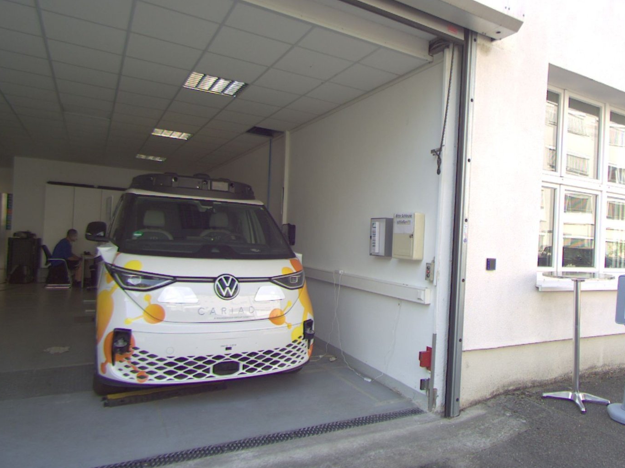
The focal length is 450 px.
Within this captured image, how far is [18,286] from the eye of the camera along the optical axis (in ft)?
36.4

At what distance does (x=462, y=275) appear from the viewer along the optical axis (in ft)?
12.4

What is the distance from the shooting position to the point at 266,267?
4.28m

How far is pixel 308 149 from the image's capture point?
6441mm

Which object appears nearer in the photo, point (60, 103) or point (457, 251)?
point (457, 251)

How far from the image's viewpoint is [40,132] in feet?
28.8

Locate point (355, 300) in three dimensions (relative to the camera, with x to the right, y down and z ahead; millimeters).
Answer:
(502, 730, 5124)

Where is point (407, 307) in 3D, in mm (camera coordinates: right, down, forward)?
(915, 679, 4221)

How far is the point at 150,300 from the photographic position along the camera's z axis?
3790 millimetres

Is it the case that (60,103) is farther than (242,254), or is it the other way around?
(60,103)

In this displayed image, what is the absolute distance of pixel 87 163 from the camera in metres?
12.6

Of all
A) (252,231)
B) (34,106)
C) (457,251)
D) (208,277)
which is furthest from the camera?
(34,106)

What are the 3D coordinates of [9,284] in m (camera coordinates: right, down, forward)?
(-6.85, 1.13, 11.15)

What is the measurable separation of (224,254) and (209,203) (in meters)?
1.00

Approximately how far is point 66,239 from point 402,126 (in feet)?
30.5

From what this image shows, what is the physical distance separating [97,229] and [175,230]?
947 centimetres

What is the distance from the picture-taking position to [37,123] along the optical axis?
8.00 meters

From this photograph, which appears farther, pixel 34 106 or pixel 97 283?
pixel 34 106

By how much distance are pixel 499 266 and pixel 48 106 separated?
6.31 m

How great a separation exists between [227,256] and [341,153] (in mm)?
2061

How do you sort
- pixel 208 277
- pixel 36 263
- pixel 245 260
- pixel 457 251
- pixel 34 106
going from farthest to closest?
pixel 36 263 > pixel 34 106 > pixel 245 260 > pixel 208 277 > pixel 457 251

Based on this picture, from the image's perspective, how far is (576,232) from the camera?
380 inches

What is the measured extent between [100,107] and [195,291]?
4.02m
